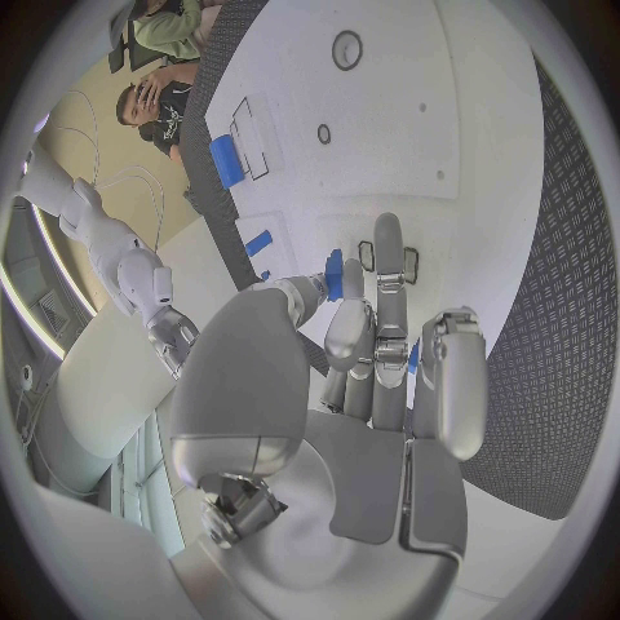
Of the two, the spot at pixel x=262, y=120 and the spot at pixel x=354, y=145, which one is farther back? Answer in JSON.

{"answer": "spot at pixel x=262, y=120"}

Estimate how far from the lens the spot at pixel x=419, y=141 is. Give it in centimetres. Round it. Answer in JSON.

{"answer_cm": 7}

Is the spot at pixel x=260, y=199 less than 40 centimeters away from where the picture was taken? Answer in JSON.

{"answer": true}

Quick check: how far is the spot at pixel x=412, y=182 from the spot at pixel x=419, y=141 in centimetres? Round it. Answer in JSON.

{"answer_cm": 2}

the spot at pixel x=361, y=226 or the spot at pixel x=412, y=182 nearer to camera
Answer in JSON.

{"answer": "spot at pixel x=412, y=182"}

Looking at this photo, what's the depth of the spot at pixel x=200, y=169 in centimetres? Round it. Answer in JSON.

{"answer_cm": 33}

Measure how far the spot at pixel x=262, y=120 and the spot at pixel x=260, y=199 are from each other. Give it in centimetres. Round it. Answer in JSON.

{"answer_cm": 10}

